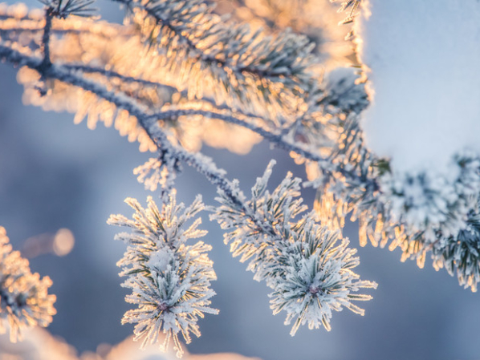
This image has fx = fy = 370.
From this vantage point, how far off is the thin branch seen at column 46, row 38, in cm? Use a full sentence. Relative to the camera, the thin branch seen at column 46, row 38 sits at a depth of 27.6 cm.
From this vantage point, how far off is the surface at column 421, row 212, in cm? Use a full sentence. Relative to the camera, the surface at column 421, row 212 sits at a depth of 14.9 cm.
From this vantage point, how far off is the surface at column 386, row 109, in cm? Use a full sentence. Relative to the camera, the surface at column 386, row 109 sits at a depth of 17.6 cm.
